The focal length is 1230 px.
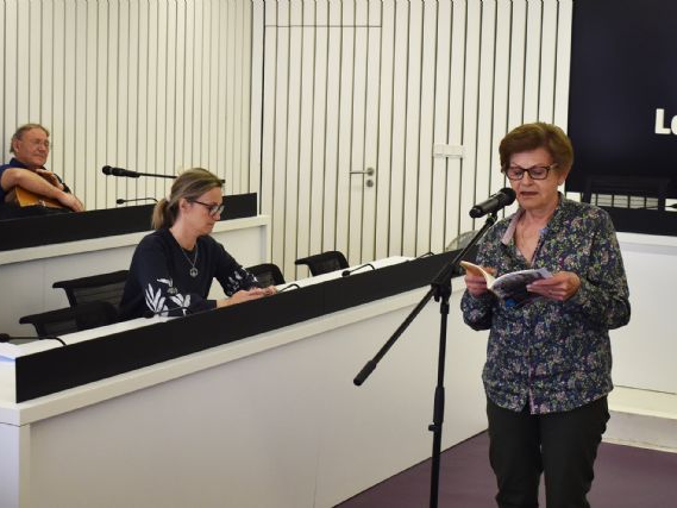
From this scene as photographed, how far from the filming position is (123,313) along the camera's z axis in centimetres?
489

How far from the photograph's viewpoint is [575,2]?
8560 mm

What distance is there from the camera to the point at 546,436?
3.50 meters

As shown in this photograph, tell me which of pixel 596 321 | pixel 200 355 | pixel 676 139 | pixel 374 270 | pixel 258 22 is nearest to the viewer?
pixel 596 321

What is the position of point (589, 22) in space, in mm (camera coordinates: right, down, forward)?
(1682, -1554, 8271)

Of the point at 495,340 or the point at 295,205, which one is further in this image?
the point at 295,205

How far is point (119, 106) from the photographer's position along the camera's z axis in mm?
8628

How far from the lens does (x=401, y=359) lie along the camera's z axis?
214 inches

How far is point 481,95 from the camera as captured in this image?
9183 millimetres

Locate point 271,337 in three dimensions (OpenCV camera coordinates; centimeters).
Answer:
(-24, 30, 448)

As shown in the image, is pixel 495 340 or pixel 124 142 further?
pixel 124 142

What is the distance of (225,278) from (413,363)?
3.14 ft

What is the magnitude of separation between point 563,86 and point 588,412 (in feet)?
18.7

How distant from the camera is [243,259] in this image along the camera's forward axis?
774cm

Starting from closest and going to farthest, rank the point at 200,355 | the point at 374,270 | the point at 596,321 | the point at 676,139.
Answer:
the point at 596,321
the point at 200,355
the point at 374,270
the point at 676,139

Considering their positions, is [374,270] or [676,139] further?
[676,139]

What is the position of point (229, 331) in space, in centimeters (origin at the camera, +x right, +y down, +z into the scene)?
(-38, 27, 433)

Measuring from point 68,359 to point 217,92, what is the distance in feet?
20.5

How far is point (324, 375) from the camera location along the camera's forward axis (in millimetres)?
4855

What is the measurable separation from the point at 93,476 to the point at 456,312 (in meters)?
2.62

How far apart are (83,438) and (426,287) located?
2489 mm

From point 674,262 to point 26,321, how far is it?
3536 mm

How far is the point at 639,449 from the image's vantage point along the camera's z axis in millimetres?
6068
